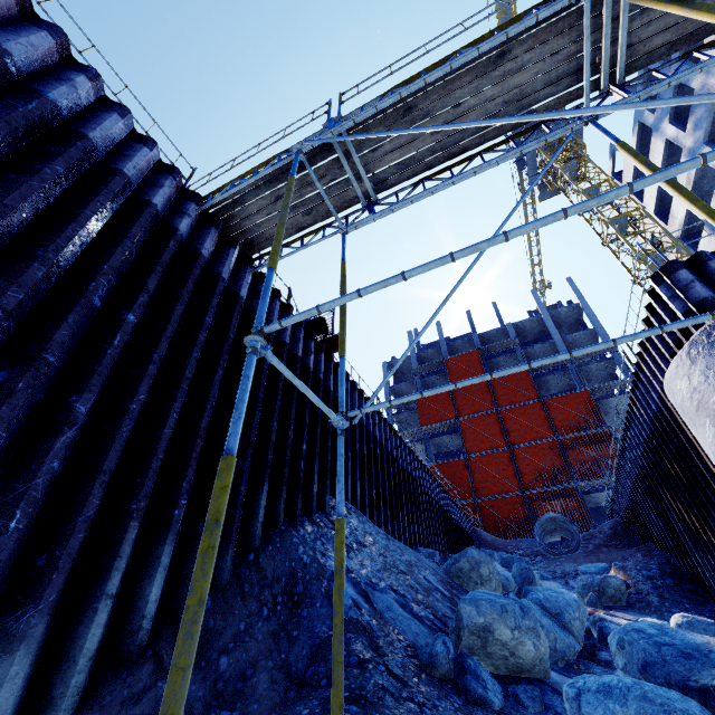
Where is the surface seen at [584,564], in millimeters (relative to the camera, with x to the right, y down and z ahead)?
(10120, 9225, 15914)

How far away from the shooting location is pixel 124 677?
10.5ft

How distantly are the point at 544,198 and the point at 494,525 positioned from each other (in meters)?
38.1

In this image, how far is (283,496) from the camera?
6.14m

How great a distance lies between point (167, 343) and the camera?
485 cm

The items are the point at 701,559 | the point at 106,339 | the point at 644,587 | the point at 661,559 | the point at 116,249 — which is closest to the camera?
the point at 106,339

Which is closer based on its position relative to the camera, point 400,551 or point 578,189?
point 400,551

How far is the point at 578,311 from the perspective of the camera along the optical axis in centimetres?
4103

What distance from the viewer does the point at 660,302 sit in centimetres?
816

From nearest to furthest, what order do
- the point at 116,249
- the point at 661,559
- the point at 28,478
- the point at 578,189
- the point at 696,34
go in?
the point at 28,478
the point at 116,249
the point at 696,34
the point at 661,559
the point at 578,189

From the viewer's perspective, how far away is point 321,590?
4762 millimetres

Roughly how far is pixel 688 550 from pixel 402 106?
1480 cm

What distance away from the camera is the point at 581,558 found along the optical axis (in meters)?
17.1

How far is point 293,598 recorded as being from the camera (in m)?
4.66

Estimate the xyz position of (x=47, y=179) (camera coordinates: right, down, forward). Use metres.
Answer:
(-3.48, -2.00, 4.01)

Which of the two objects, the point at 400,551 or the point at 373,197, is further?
the point at 400,551

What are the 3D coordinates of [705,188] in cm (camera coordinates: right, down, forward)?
(2634, -1281, 2706)

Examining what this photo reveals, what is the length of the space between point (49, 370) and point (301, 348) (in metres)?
5.17

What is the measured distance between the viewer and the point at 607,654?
6.39 metres

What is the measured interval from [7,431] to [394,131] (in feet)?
15.6

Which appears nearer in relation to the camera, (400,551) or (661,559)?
(400,551)

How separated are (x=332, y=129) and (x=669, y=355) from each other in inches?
354

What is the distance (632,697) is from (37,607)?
15.1 ft
